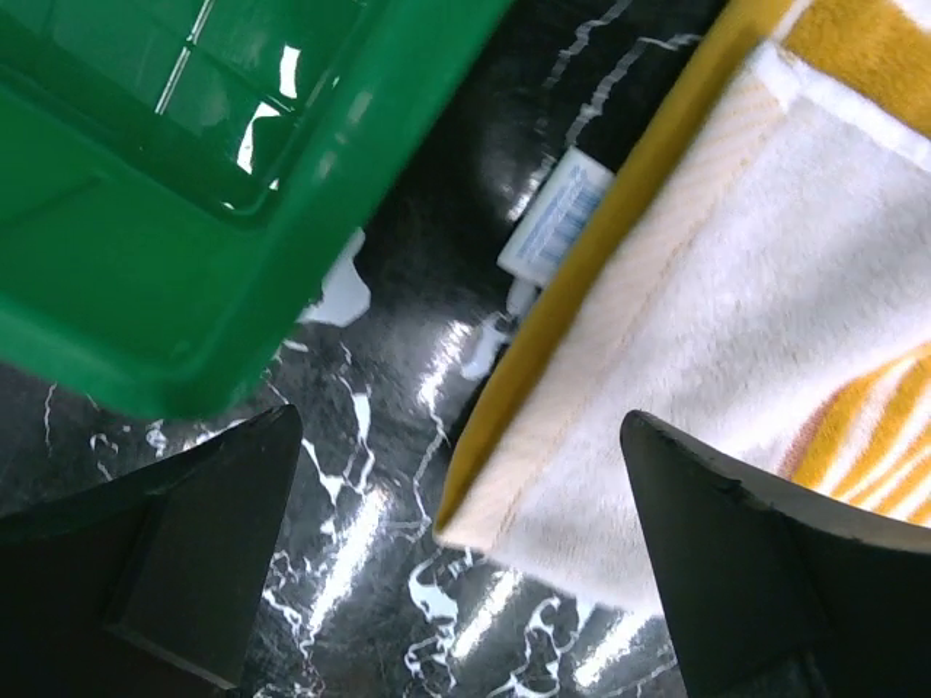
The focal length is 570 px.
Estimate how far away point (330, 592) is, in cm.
21.7
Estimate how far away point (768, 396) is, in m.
0.160
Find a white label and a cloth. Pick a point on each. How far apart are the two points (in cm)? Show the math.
White label: pixel (579, 181), depth ≈ 14.6 cm
Cloth: pixel (709, 333), depth ≈ 15.3 cm
Difference in the image plane ≈ 5.4 cm
Depth difference = 15.3 − 14.6 = 0.7 cm
Total distance = √(difference in the image plane² + depth difference²) = √(5.4² + 0.7²) = 5.4 cm
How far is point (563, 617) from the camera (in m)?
0.233
